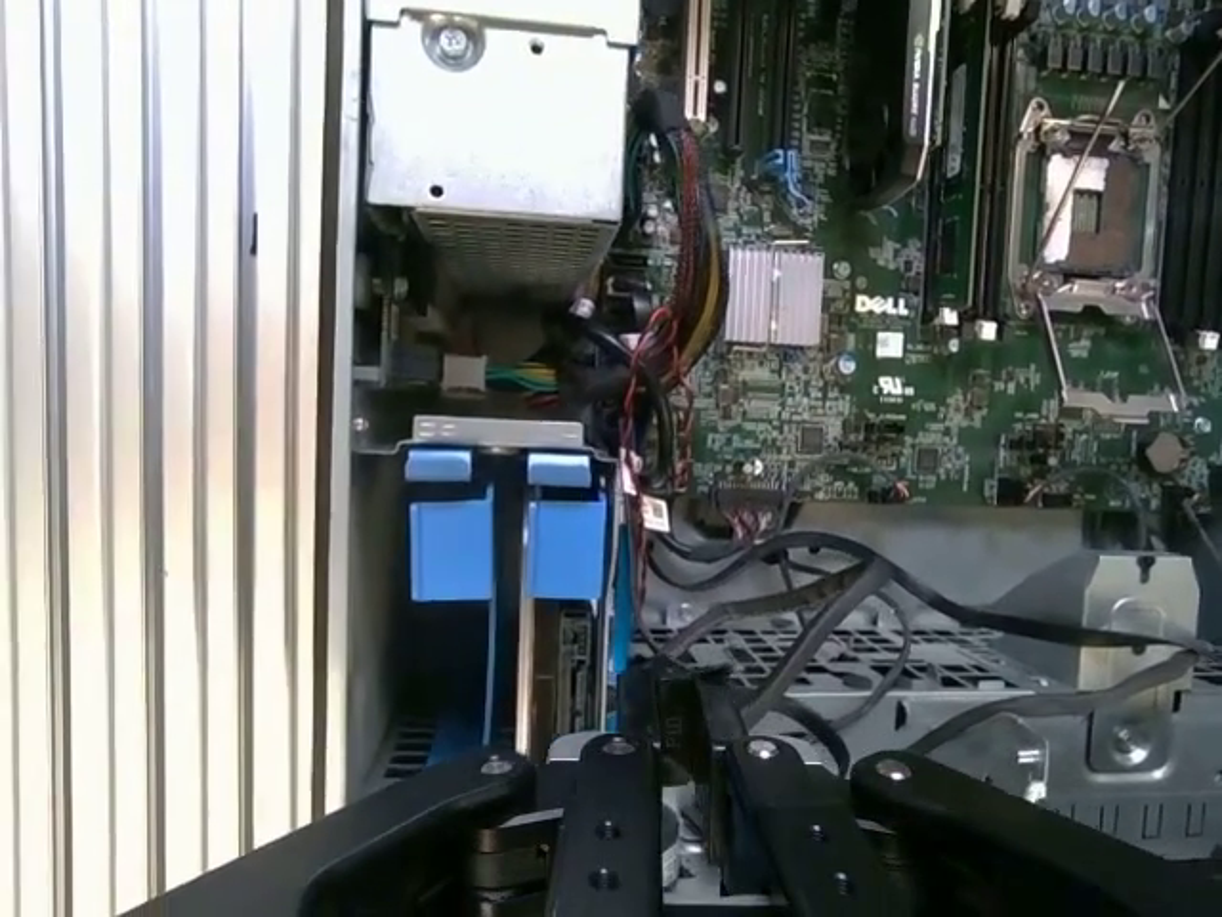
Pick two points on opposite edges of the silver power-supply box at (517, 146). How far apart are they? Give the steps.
Real size ≈ 6.2 cm
Edge pixels: (368, 143), (625, 149)
Size in pixels = sqrt((625 - 368)^2 + (149 - 143)^2) = 257 px
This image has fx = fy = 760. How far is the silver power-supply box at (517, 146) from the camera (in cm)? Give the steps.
Distance = focal length * real size / size in pixels = 760 * 6.2 / 257 = 18.3 cm
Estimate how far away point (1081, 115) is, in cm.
35.5
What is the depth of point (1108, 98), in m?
0.355
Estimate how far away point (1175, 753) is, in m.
0.293
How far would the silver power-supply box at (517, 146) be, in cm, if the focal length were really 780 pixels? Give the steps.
Distance = focal length * real size / size in pixels = 780 * 6.2 / 257 = 18.8 cm
